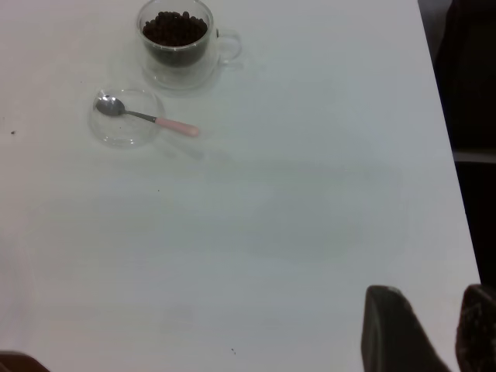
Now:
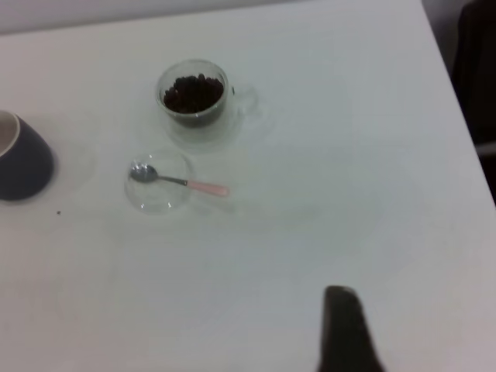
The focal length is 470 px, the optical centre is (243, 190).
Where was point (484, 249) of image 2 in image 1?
[446, 225]
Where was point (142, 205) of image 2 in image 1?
[105, 138]
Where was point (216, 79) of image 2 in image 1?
[201, 19]
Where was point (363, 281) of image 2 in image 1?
[323, 241]
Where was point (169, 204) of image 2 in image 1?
[131, 141]
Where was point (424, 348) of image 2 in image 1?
hidden
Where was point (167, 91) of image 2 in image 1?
[147, 23]
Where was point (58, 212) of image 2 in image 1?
[12, 132]
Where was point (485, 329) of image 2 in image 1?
[438, 301]
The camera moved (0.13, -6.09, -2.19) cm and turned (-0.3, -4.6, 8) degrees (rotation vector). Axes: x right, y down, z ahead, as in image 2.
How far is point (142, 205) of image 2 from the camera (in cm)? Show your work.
Same point in image 1: (105, 138)
Lens distortion: small
Corrected for the turn = (105, 138) rotated by (0.3, 4.6, -8) degrees = (139, 153)
Shift in y = 153 - 205 = -52 px
Pixels from centre = 153 - 190 = -37 px
Depth = (focal length * move down - pixels from centre * move ahead) / shift = (470 * (-6.09) - (-37) * (-2.19)) / (-52) = (-2862.3 - 81.03) / (-52) = -2943.33 / (-52) = 56.6 cm
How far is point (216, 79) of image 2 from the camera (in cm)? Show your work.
Same point in image 1: (201, 19)
Lens distortion: small
Corrected for the turn = (201, 19) rotated by (0.3, 4.6, -8) degrees = (215, 22)
Shift in y = 22 - 79 = -57 px
Pixels from centre = 22 - 190 = -168 px
Depth = (focal length * move down - pixels from centre * move ahead) / shift = (470 * (-6.09) - (-168) * (-2.19)) / (-57) = (-2862.3 - 367.92) / (-57) = -3230.22 / (-57) = 56.7 cm
